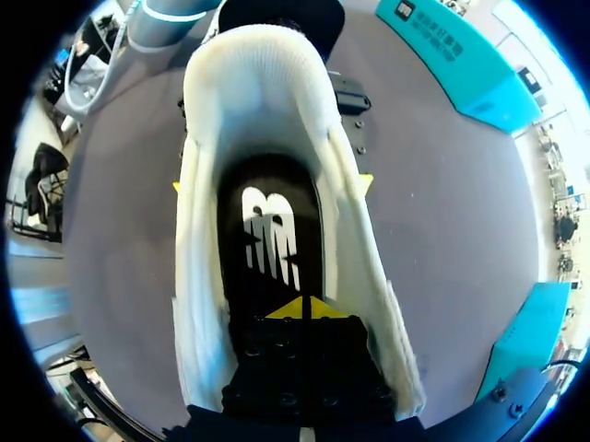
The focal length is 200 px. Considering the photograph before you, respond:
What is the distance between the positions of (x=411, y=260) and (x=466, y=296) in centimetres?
11.2

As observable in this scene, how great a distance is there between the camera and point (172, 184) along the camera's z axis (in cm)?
13.7

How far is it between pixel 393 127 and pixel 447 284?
17.7 centimetres

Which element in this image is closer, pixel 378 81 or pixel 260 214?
pixel 260 214

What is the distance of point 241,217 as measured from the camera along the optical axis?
4.00 inches

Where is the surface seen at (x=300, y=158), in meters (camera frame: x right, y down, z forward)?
(-0.004, -0.036, 0.099)

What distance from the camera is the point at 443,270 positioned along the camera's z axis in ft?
0.534

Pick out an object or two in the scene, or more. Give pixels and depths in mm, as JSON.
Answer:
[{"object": "black insole", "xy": [272, 231], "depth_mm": 104}]

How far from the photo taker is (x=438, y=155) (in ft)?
0.586

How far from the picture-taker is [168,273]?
128mm

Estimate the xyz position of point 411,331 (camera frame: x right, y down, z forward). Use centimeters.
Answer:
(10.2, 10.4, 15.1)

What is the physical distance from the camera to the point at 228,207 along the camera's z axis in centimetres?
10.1

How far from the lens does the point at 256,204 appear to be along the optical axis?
0.103 m

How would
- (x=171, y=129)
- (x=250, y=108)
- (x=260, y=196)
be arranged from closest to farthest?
1. (x=250, y=108)
2. (x=260, y=196)
3. (x=171, y=129)

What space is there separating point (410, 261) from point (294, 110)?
157mm

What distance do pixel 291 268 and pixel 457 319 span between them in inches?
8.42

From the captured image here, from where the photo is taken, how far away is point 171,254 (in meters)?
0.131

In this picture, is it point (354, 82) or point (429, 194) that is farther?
point (429, 194)
